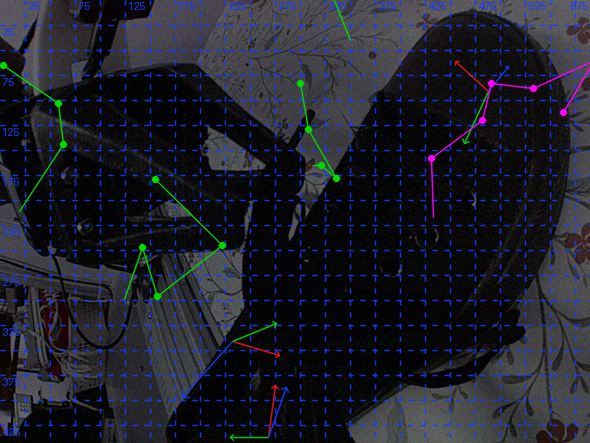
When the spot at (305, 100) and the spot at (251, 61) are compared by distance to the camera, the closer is the spot at (305, 100).
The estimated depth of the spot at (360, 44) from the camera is nineteen centimetres.
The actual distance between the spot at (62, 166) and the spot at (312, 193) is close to fourteen centimetres.
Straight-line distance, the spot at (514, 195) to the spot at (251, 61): thirty-one centimetres.
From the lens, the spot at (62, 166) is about eight centimetres away.
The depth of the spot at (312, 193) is twenty centimetres.
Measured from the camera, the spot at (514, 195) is eight centimetres away.
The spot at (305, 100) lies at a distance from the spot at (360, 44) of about six centimetres.
